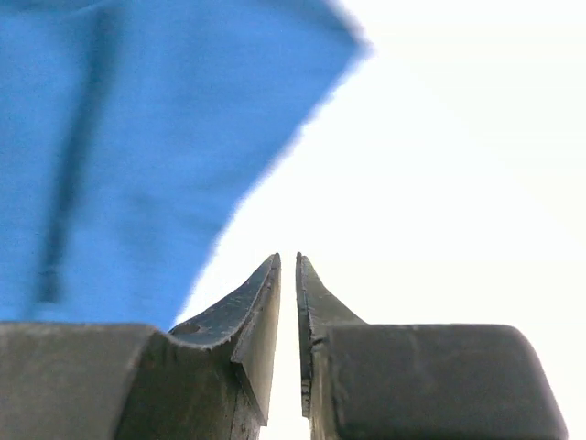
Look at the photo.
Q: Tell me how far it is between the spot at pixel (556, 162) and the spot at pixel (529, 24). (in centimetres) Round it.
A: about 9 centimetres
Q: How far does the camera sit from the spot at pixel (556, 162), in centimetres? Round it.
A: about 22 centimetres
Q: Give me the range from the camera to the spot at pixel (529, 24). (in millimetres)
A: about 183 millimetres
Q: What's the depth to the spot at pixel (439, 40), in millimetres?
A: about 182 millimetres
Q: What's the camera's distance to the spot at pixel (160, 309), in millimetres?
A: about 243 millimetres
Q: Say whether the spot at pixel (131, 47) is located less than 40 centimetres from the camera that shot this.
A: yes
